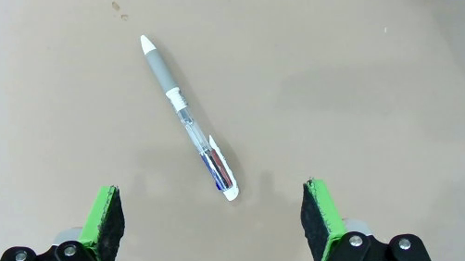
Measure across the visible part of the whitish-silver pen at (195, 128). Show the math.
Physical size: about 13.9 cm
Edge pixels: (144, 35), (234, 198)
Apparent size = sqrt((234 - 144)^2 + (198 - 35)^2) = 186 px
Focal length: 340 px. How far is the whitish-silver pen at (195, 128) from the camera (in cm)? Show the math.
Distance = focal length * physical size / apparent size = 340 * 13.9 / 186 = 25.4 cm
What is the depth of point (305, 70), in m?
0.24
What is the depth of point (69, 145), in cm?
26.0
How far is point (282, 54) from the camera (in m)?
0.24
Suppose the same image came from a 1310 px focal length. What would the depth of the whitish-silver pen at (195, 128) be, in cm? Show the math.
Distance = focal length * physical size / apparent size = 1310 * 13.9 / 186 = 97.9 cm
